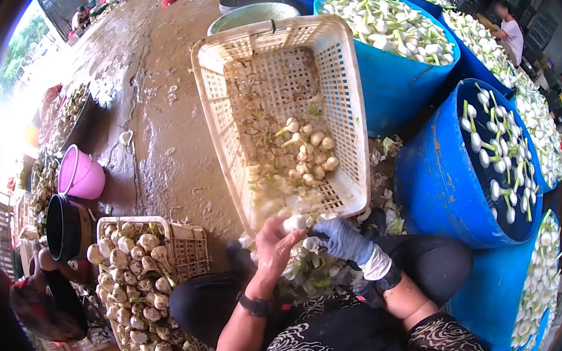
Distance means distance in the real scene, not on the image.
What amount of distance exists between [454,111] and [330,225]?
42.8 centimetres

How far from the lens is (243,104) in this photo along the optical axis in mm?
647

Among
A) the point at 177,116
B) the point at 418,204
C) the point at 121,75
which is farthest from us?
the point at 121,75

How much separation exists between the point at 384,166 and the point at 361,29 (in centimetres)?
54.1

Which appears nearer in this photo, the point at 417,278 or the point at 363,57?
the point at 417,278

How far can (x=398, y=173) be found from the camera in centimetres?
71.4

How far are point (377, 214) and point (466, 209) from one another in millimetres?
345

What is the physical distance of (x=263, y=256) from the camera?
33.2 centimetres

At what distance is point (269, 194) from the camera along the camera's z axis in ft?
2.218

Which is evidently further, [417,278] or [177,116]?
[177,116]

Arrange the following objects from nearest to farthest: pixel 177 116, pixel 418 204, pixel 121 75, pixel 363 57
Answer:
pixel 363 57 → pixel 418 204 → pixel 177 116 → pixel 121 75

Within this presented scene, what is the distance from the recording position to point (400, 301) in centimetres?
27.4

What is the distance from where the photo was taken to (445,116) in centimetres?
40.3

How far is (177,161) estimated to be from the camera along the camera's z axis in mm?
815

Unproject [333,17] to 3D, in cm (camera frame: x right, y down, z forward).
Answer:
(10.8, -35.0, 34.3)

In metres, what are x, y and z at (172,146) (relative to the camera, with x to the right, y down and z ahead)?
(-0.498, -0.132, 0.837)

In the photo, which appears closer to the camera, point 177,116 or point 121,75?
point 177,116

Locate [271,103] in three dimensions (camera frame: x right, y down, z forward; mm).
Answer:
(-33, -240, 661)

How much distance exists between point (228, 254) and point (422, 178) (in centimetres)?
69.6

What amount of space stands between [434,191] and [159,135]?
113.0 cm

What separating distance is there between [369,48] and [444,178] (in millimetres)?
397

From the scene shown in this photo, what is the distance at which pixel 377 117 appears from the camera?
0.738 metres

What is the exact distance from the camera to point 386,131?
2.626ft
